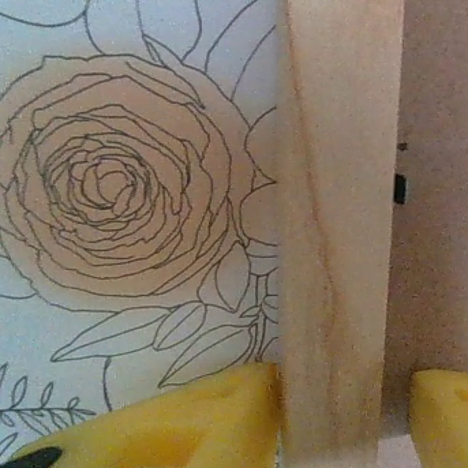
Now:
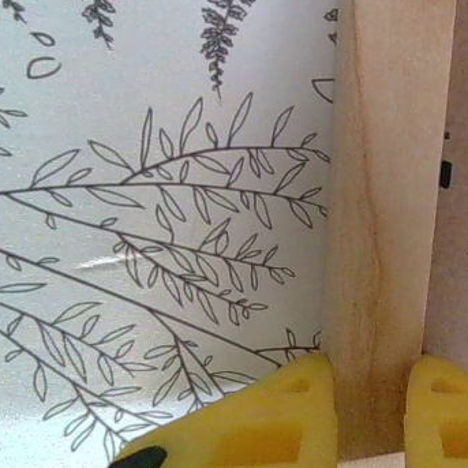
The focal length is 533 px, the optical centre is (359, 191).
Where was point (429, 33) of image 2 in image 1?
moved
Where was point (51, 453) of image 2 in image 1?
out of view
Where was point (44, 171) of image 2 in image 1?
out of view
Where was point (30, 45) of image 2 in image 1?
out of view
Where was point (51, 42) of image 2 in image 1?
out of view
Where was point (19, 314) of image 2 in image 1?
out of view
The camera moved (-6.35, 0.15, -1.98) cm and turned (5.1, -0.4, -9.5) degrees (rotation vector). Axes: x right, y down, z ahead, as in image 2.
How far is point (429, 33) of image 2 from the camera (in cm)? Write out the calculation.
Match in image 1: it moved, so can't triangulate
Depth ~ 8.0 cm
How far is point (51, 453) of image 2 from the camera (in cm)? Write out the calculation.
Match in image 1: out of view, so can't triangulate
Depth ~ 9.6 cm
